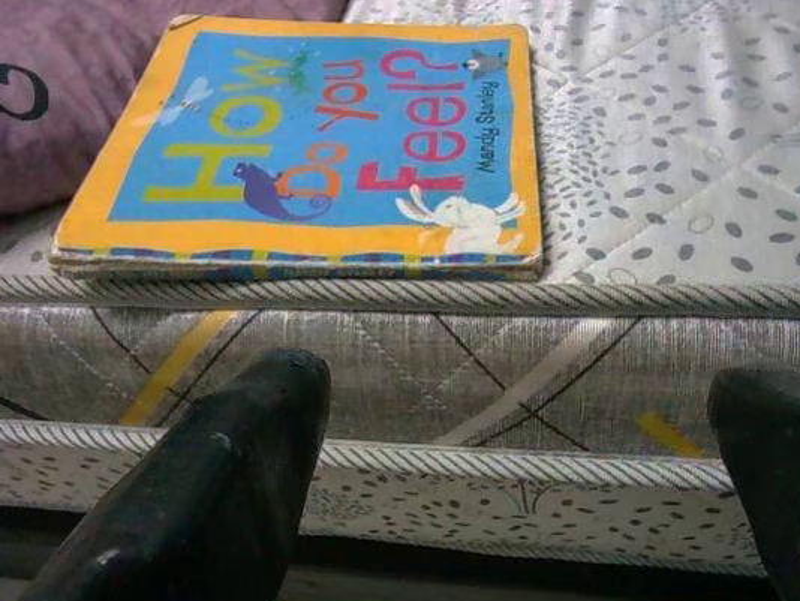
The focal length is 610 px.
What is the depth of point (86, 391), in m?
0.264
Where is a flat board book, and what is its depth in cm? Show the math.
Position in the image: (315, 140)
Edge pixels: (102, 147), (535, 147)
Span in the image = 535 - 102 = 433 px
Physical span ≈ 18.7 cm
Depth = focal length × physical span / span in the image = 610 × 18.7 / 433 = 26.3 cm
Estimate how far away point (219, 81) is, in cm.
28.8
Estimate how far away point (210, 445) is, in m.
0.066
